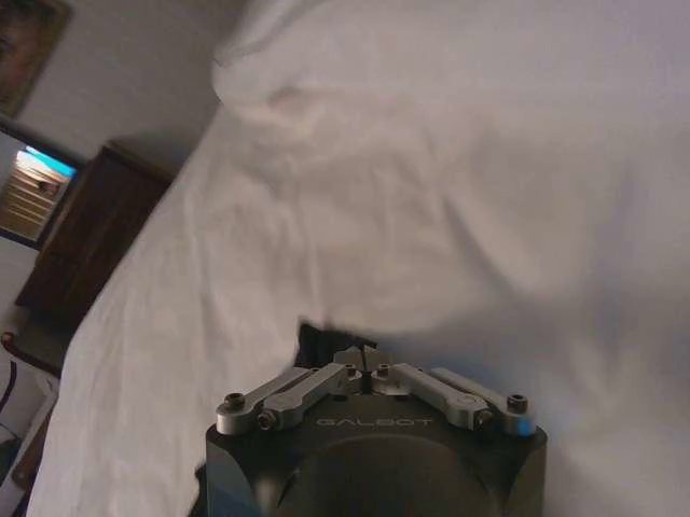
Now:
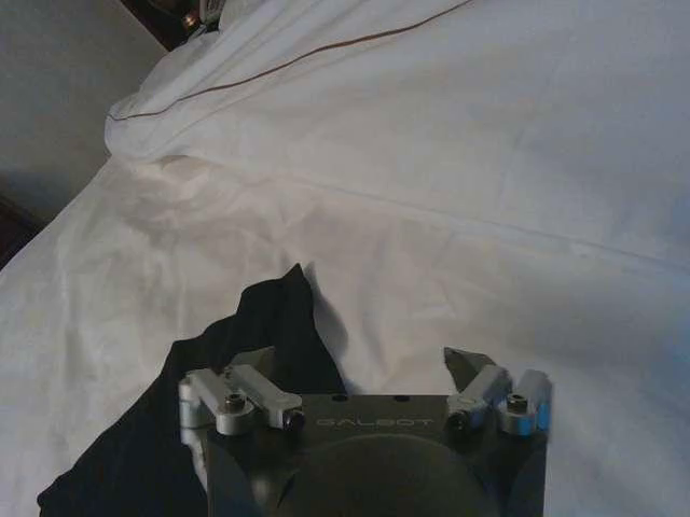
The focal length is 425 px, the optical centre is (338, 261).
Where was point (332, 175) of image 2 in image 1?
[518, 78]
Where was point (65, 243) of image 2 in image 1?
[190, 199]
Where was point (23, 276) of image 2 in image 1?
[160, 233]
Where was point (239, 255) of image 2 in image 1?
[377, 204]
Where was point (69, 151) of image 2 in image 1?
[186, 106]
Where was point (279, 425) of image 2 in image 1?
moved
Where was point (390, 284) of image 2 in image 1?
[652, 246]
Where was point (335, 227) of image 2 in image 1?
[523, 158]
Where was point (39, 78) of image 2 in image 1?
[151, 37]
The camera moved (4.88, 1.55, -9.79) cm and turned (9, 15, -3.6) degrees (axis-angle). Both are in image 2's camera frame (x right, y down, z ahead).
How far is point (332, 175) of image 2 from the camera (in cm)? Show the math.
In image 1: (518, 78)
Lens distortion: small
With the camera's turn undone = (518, 78) rotated by (-9, -15, 3.6) degrees = (400, 170)
Disparity in x = 400 − 332 = 68 px
Pixels from centre = 400 − 338 = 62 px
Depth = (focal length × move right − pixels from centre × move ahead) ÷ disparity = (425 × 4.88 − 62 × (-9.79)) ÷ 68 = (2074 − (-606.98)) ÷ 68 = 2680.98 ÷ 68 = 39.4 cm
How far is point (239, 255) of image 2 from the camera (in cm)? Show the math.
In image 1: (377, 204)
Lens distortion: small
With the camera's turn undone = (377, 204) rotated by (-9, -15, 3.6) degrees = (266, 270)
Disparity in x = 266 − 239 = 27 px
Pixels from centre = 266 − 338 = -72 px
Depth = (focal length × move right − pixels from centre × move ahead) ÷ disparity = (425 × 4.88 − (-72) × (-9.79)) ÷ 27 = (2074 − 704.88) ÷ 27 = 1369.12 ÷ 27 = 50.7 cm
